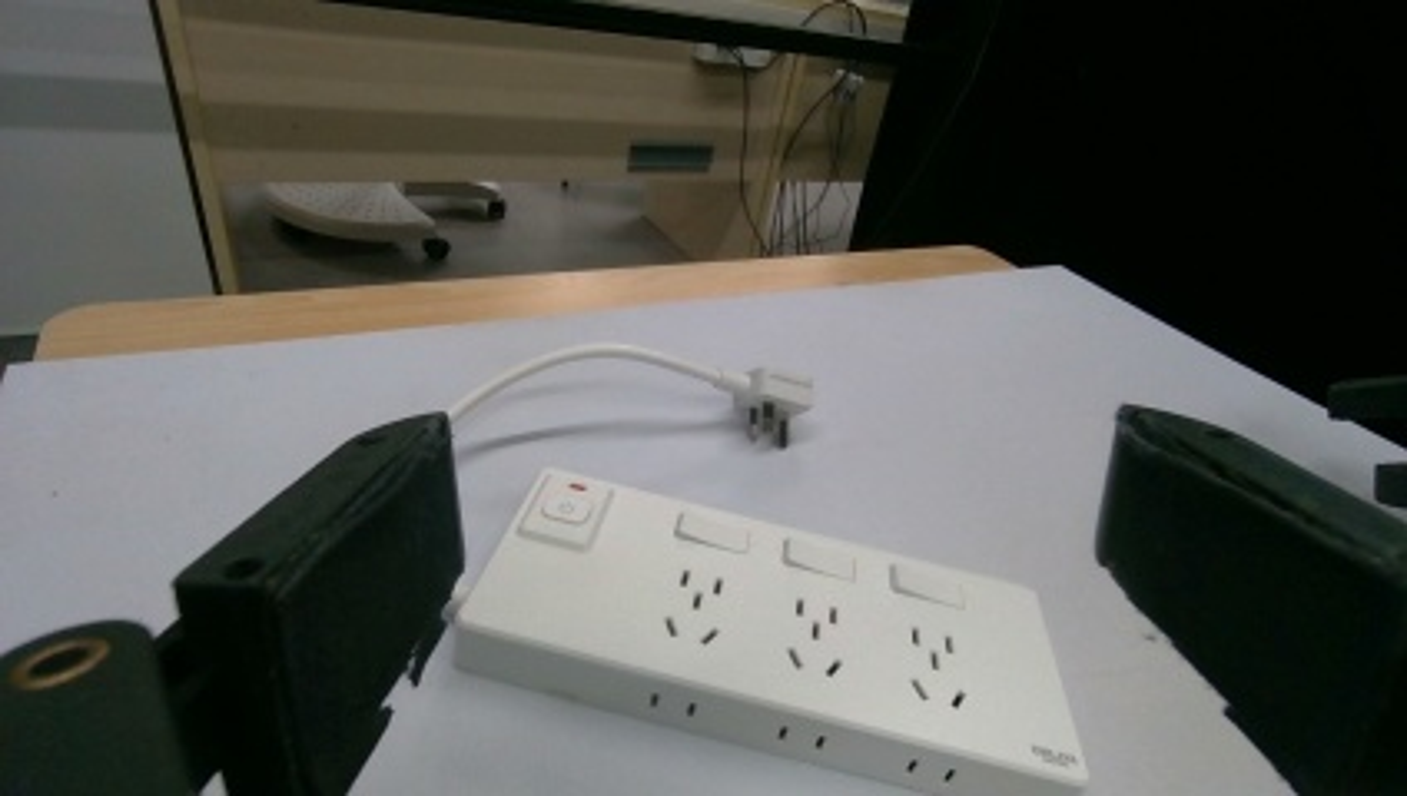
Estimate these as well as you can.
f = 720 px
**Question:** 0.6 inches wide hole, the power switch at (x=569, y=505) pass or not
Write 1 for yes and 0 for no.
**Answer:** 0

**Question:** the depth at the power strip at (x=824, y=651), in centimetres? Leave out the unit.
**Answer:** 25.4

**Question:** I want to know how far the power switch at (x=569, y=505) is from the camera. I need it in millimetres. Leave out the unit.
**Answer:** 286

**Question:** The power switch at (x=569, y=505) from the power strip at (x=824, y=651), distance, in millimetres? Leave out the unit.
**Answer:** 112

